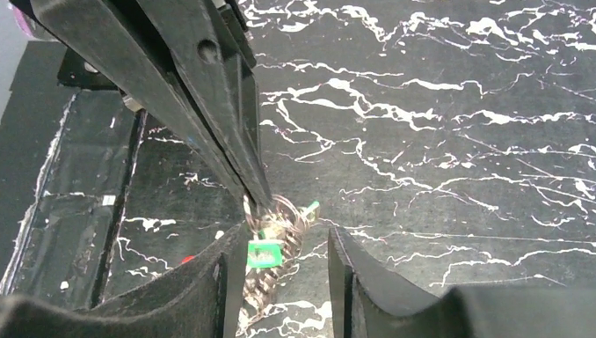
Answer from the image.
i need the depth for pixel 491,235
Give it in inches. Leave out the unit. 12.7
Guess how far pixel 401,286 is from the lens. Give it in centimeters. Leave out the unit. 8.3
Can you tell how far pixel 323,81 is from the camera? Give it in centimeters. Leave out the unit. 39.1
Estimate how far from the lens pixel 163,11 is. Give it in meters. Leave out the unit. 0.143
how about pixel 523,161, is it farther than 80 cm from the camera No.
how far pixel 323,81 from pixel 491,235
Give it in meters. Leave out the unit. 0.215
